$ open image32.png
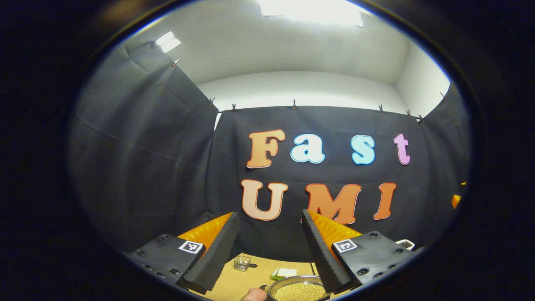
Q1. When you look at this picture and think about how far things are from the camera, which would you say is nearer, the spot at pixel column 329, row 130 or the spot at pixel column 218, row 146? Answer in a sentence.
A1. Checking the spot at pixel column 329, row 130 against the spot at pixel column 218, row 146, the one with less depth is the spot at pixel column 329, row 130.

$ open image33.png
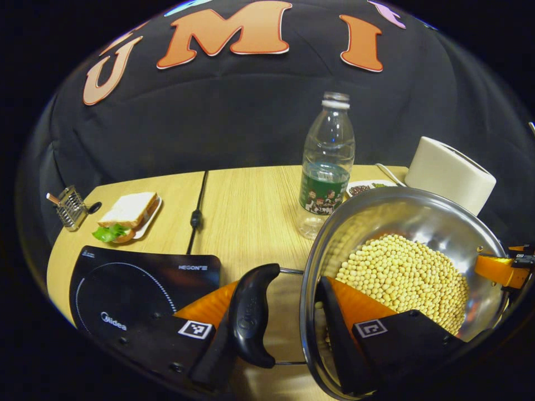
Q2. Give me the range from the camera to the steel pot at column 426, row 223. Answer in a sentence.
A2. As far as I can tell, the steel pot at column 426, row 223 is 6.6 inches from the camera.

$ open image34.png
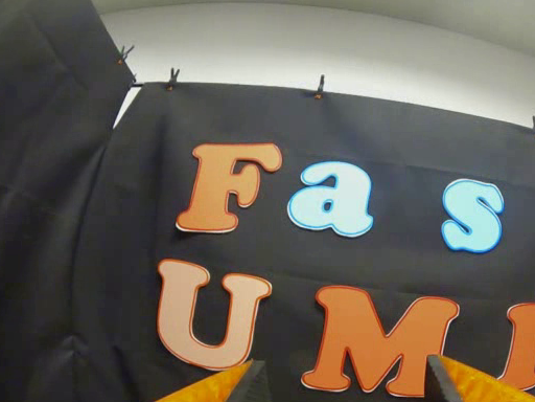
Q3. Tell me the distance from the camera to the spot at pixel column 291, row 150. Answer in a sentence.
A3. The estimated depth of the spot at pixel column 291, row 150 from the camera is 35.7 inches.

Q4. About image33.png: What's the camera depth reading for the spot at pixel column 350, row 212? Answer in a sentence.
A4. The range from the camera to the spot at pixel column 350, row 212 is 6.2 inches.

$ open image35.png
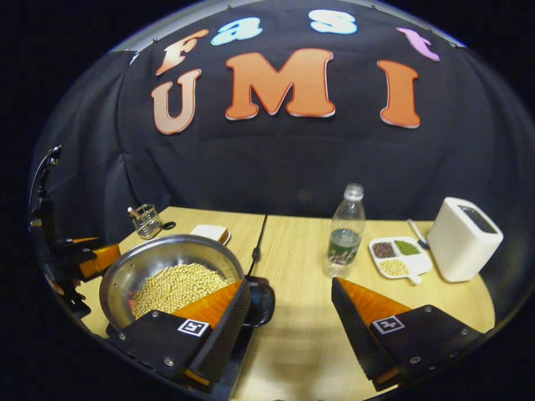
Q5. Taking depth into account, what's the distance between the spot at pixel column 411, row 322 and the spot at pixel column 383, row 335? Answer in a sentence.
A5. The spot at pixel column 411, row 322 and the spot at pixel column 383, row 335 are 0.8 inches apart.

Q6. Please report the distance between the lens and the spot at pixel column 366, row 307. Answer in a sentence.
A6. The distance between the lens and the spot at pixel column 366, row 307 is 3.1 inches.

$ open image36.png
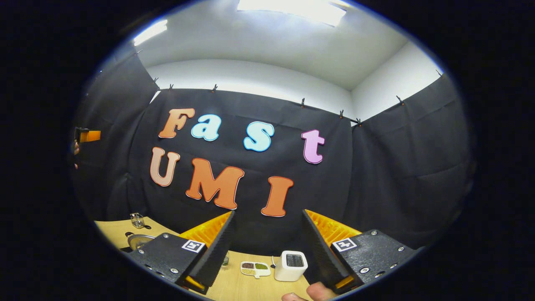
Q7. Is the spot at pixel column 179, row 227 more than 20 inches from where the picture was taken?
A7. yes

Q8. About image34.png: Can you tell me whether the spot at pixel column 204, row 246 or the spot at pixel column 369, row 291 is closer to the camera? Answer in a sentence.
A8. Between the spot at pixel column 204, row 246 and the spot at pixel column 369, row 291, the one that comes first in depth is the spot at pixel column 369, row 291.

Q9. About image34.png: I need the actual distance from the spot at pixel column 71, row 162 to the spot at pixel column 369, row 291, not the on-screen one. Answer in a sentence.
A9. The spot at pixel column 71, row 162 and the spot at pixel column 369, row 291 are 34.8 inches apart.

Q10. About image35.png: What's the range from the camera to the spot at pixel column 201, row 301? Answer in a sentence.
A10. The camera's distance to the spot at pixel column 201, row 301 comes out to 3.8 inches.

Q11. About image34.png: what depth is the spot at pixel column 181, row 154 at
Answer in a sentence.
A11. The spot at pixel column 181, row 154 sits 37.8 inches from the camera.

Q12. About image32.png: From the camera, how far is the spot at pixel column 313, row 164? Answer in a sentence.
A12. Along the camera's viewing axis, the spot at pixel column 313, row 164 is 24.6 inches out.

